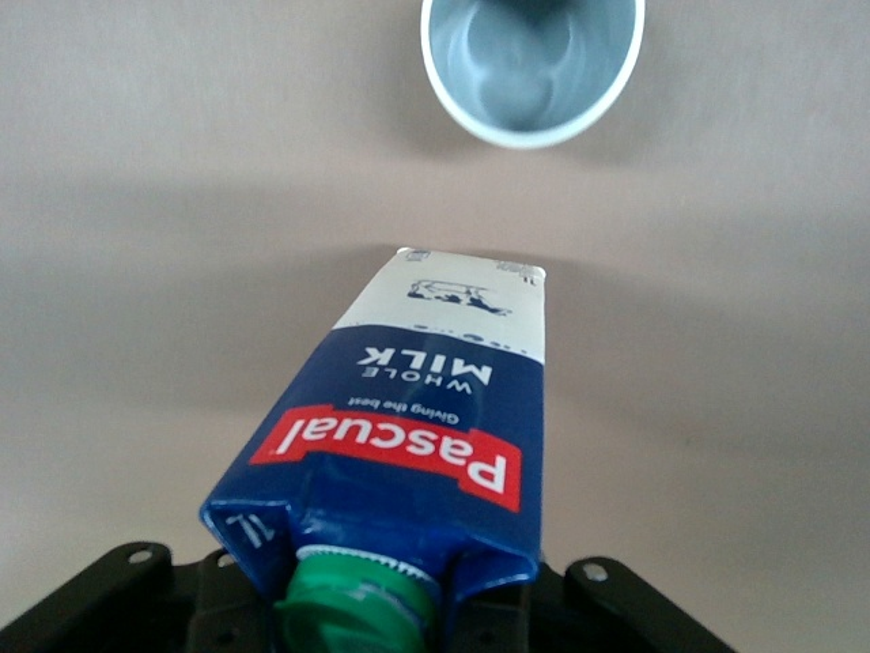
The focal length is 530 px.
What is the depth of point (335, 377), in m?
0.125
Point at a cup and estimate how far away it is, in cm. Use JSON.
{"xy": [524, 71], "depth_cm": 27.9}
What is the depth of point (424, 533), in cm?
8.9
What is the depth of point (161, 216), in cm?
32.9
